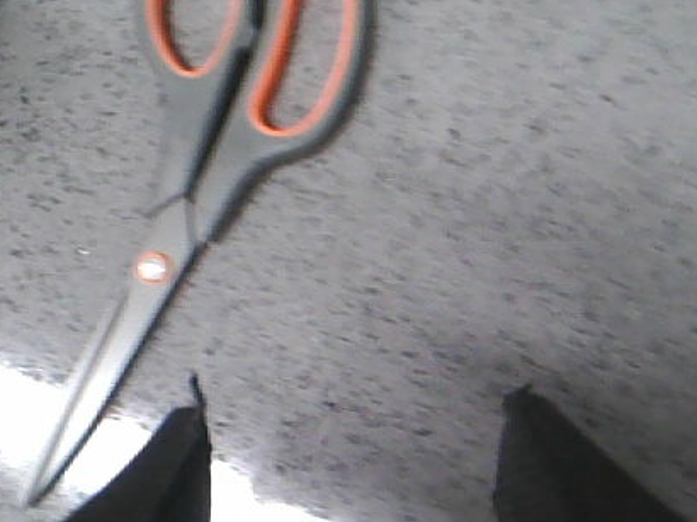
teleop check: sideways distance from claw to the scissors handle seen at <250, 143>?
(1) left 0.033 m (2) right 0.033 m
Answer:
1
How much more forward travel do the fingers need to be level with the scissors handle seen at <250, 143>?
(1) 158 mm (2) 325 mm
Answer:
1
